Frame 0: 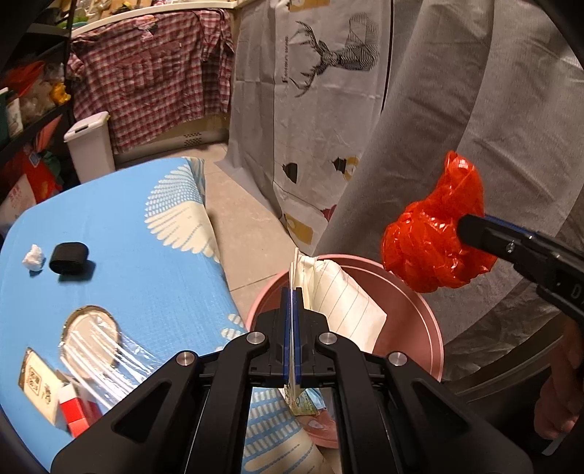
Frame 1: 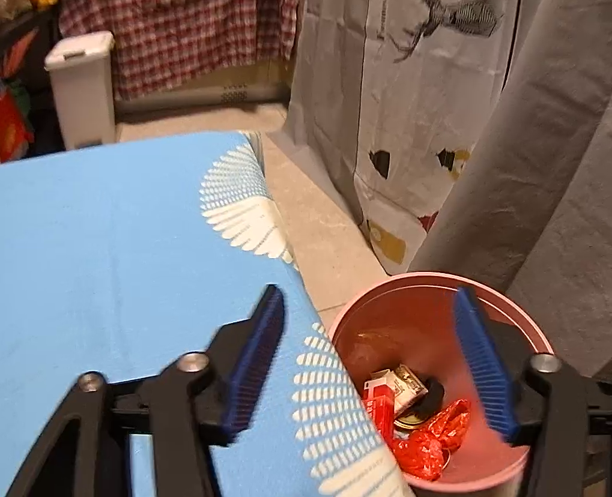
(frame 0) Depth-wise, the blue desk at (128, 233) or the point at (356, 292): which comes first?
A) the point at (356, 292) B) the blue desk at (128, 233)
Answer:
A
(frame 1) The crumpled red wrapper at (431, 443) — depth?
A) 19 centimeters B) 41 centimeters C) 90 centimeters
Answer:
B
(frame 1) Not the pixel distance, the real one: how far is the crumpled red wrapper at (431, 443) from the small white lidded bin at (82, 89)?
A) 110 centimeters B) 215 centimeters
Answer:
A
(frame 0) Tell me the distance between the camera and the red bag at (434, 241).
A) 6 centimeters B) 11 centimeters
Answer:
B
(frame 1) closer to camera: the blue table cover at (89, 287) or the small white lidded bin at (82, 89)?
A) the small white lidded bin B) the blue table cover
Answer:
B
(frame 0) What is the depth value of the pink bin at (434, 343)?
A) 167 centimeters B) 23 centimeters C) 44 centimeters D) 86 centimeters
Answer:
B
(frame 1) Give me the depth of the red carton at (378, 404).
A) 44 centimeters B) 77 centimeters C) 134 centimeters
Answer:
A
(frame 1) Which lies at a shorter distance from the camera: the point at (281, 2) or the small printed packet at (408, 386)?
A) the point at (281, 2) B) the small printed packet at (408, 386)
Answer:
B
